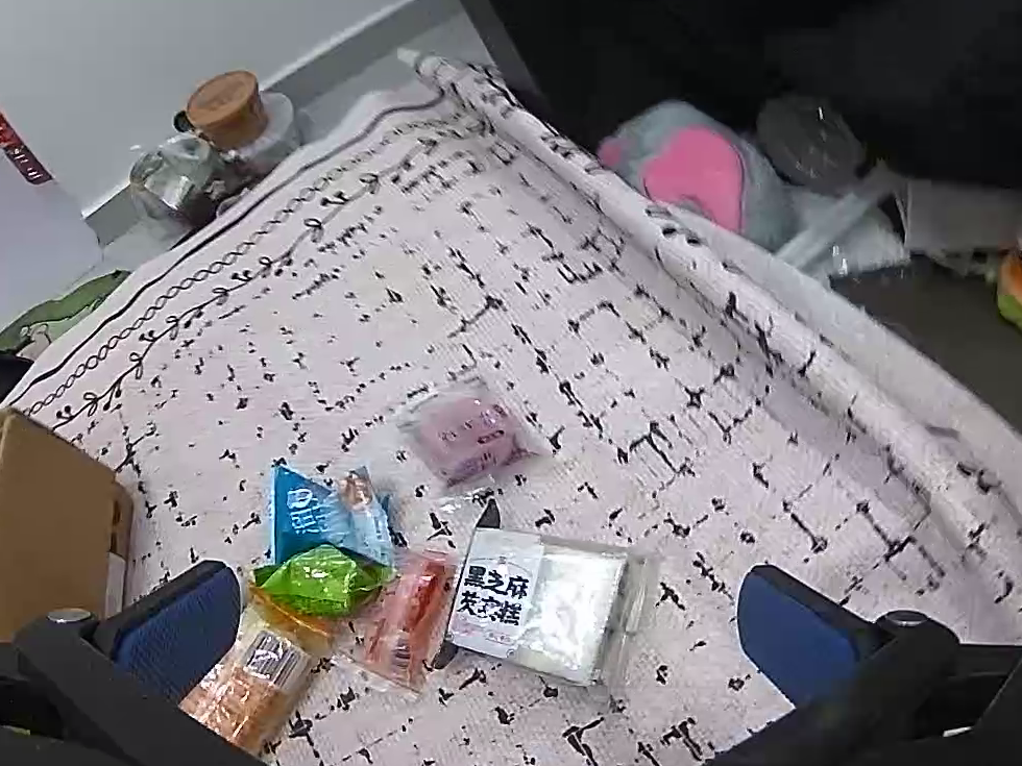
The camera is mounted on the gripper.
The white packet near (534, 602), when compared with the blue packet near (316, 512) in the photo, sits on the right.
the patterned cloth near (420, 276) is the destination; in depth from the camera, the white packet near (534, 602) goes farther
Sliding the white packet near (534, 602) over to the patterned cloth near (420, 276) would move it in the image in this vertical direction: up.
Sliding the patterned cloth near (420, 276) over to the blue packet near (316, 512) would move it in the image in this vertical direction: down.
